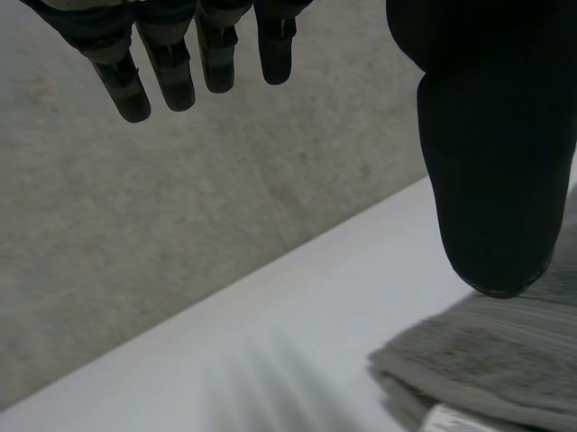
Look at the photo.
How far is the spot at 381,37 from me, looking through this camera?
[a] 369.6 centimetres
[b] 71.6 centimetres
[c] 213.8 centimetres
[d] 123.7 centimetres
b
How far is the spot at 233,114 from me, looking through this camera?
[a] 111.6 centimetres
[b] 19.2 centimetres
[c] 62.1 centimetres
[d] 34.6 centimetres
c
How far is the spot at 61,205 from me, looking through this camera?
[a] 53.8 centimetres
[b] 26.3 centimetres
a
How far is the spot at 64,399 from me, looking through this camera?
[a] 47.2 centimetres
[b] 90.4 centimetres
a
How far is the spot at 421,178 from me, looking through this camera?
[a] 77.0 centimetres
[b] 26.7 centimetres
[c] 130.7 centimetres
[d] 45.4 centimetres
a
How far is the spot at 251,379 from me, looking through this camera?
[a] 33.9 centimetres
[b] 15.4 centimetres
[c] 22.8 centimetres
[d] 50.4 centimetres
a
